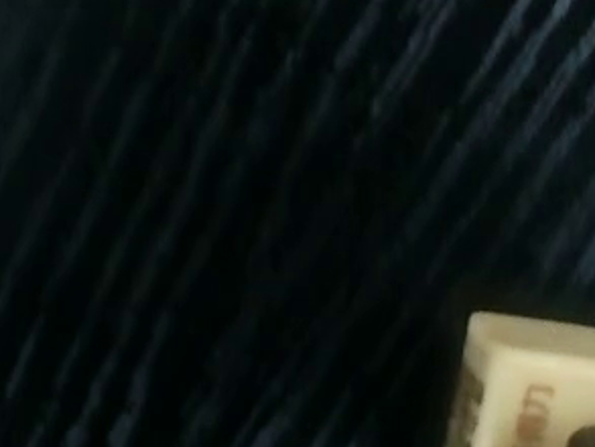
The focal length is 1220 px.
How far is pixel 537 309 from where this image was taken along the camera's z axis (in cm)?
12.9

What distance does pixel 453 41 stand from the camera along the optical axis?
0.406ft

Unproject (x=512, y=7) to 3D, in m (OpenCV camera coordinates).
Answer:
(0.021, -0.021, 0.123)

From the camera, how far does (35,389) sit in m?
0.128

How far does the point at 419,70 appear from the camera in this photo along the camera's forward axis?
124 mm

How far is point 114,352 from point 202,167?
0.022 meters

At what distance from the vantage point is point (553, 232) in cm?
12.7

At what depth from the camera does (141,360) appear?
128 mm

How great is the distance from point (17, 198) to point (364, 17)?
0.040 meters

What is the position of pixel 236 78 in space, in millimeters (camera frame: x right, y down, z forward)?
(-6, -15, 123)

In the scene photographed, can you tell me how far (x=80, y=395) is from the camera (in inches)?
5.06

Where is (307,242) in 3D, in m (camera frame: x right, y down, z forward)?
(0.001, 0.002, 0.126)

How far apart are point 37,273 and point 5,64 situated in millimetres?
22

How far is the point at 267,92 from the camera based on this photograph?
123 millimetres

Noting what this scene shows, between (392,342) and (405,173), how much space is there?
18 millimetres

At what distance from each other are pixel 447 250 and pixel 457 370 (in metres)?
0.013

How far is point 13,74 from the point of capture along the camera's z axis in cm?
12.2

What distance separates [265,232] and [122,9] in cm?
2.7
